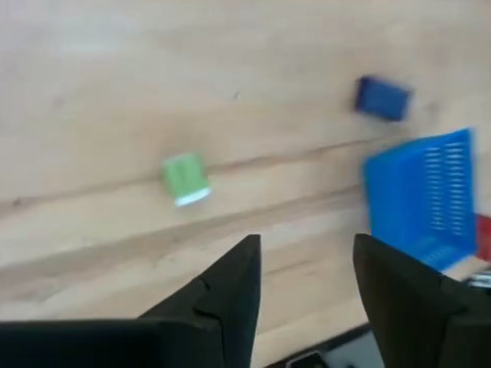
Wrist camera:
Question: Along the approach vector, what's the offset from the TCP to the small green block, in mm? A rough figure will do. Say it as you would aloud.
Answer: one hundred fifty-two millimetres

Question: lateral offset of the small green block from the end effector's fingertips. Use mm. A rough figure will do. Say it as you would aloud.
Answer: left: eighty-three millimetres

